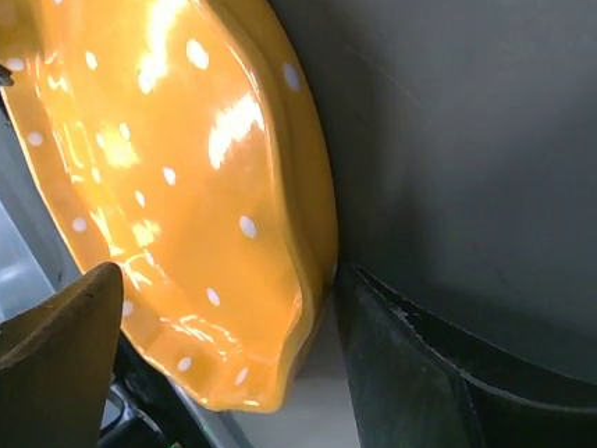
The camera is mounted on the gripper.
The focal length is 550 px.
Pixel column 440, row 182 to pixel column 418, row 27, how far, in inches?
1.3 in
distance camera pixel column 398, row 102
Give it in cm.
11.5 cm
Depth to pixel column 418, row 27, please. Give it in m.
0.104 m
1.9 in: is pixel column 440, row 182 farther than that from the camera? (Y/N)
Y
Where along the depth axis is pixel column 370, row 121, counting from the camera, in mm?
122 mm
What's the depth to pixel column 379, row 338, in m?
0.112 m
